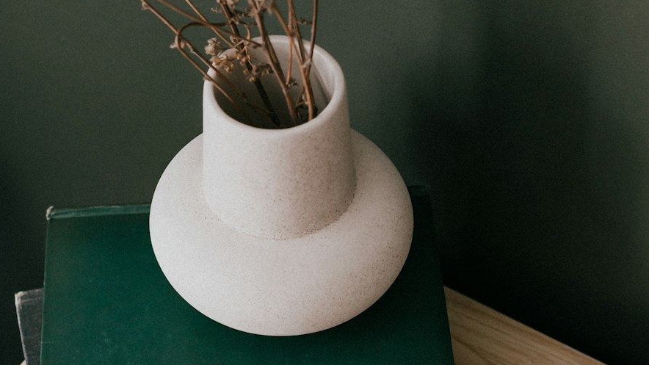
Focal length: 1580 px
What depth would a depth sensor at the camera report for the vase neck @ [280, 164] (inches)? Around 30.5 in
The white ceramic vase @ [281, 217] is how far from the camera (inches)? Around 31.2 in
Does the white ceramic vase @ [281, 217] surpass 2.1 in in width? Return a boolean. True
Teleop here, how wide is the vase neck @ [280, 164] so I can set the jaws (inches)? Around 3.2 in
